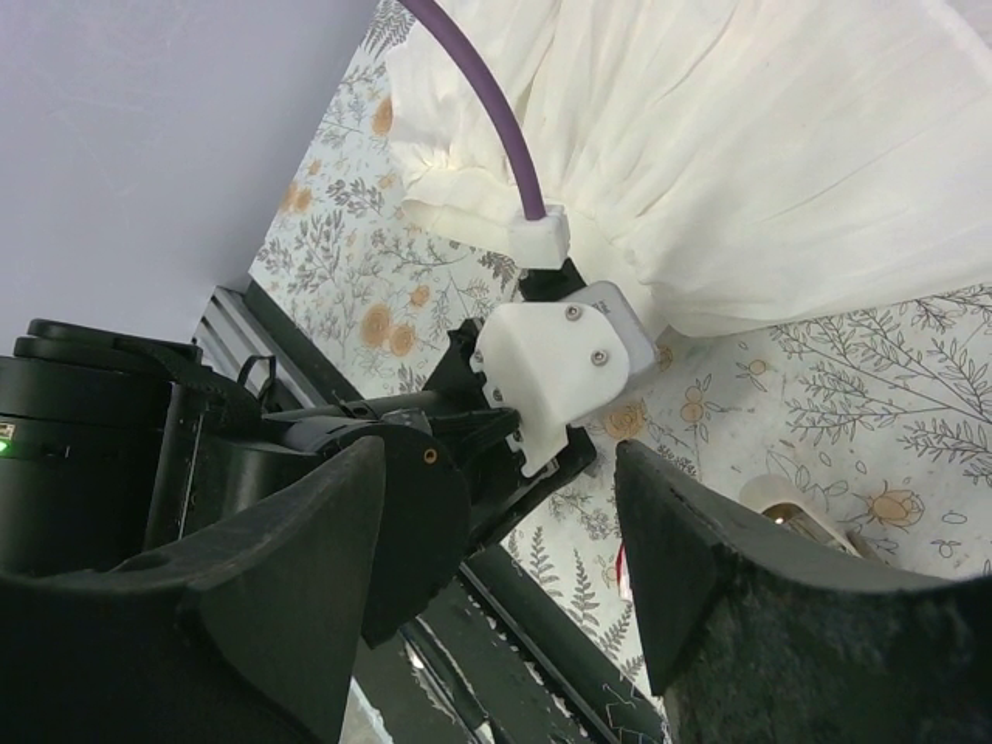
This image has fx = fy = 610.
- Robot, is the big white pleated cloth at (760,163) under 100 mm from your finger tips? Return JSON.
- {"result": false}
